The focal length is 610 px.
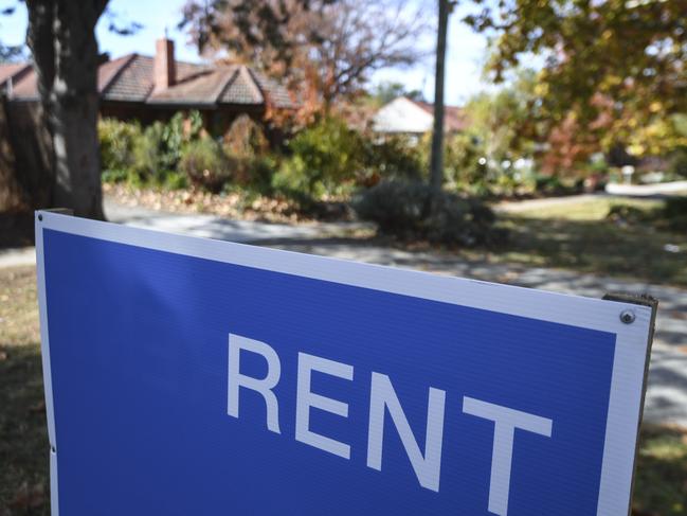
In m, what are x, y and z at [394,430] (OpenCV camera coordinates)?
(0.09, 0.31, 1.11)

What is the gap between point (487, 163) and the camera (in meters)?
26.8

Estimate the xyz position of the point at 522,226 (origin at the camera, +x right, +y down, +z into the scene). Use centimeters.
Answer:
(451, -80, 1546)

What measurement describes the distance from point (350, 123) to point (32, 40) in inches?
700

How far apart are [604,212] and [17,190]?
17.5m

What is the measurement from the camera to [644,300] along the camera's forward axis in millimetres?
922

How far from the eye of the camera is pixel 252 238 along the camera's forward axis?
11.0m

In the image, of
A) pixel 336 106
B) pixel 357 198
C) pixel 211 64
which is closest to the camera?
pixel 357 198

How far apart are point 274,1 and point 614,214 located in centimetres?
1777

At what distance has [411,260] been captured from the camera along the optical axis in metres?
9.59

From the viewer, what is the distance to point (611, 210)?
61.1 ft

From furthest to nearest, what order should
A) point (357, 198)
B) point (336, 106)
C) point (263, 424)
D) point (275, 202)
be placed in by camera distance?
point (336, 106) > point (275, 202) > point (357, 198) > point (263, 424)

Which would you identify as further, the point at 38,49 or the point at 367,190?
the point at 367,190

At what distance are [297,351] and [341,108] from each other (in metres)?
26.2

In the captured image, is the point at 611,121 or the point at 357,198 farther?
the point at 611,121

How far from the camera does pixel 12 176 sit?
34.0 feet

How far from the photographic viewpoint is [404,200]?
11422 millimetres

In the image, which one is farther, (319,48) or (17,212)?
(319,48)

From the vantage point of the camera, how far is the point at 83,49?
773 cm

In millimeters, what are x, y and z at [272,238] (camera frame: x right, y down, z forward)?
(-1289, -346, 11133)

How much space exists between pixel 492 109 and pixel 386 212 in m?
20.9

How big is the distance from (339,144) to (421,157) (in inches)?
229

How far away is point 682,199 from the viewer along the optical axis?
17.7 meters
